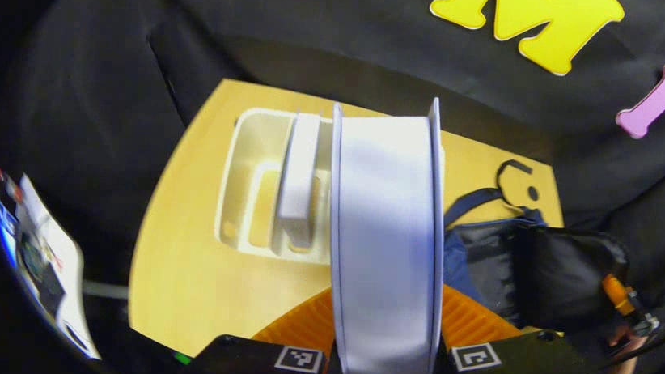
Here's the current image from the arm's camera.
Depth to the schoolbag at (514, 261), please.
~46.3 cm
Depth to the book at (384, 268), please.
~9.0 cm
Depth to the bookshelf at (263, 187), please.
~51.9 cm
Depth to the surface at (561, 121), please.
~45.9 cm
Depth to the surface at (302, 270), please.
~46.7 cm
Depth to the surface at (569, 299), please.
~31.2 cm
